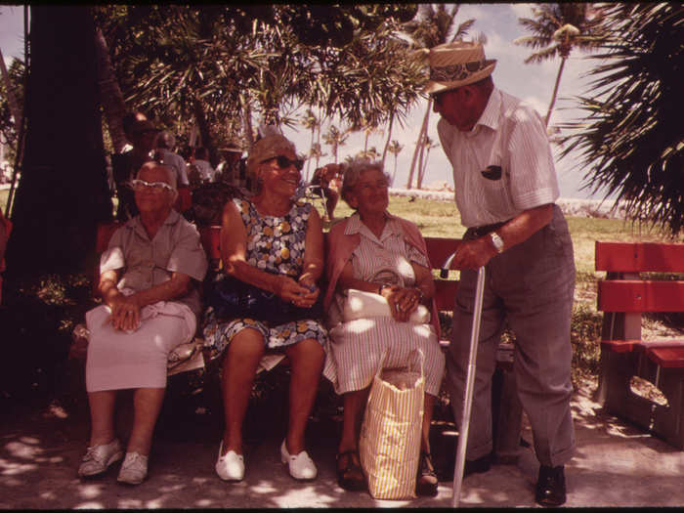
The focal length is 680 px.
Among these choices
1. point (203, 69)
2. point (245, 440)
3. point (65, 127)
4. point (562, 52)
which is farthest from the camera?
point (562, 52)

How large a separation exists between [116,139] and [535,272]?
6334 millimetres

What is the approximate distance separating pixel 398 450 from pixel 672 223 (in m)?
4.66

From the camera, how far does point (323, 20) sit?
515cm

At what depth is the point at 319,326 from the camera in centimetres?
343

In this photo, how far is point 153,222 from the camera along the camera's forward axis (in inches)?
146

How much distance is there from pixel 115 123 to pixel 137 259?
4960mm

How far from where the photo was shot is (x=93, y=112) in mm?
6883

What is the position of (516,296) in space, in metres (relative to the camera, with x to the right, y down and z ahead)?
(0.79, 0.18, 3.10)

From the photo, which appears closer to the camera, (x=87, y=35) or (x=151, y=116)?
(x=87, y=35)

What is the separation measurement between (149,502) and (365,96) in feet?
53.8

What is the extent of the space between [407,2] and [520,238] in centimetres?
383

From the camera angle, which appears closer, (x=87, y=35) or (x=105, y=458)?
(x=105, y=458)

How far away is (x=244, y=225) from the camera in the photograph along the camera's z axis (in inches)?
141

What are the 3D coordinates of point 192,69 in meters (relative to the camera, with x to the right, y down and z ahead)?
(-3.48, -4.34, 15.91)

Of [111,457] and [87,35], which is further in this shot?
[87,35]

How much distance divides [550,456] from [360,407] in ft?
2.99

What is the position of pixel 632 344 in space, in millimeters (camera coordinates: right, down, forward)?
(1666, 504, 3924)

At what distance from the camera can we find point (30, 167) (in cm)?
657

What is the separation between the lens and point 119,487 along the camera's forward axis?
3049 mm

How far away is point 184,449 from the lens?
351cm

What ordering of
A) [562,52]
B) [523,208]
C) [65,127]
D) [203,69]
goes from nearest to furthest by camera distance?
[523,208], [65,127], [203,69], [562,52]

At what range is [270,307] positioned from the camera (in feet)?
11.3
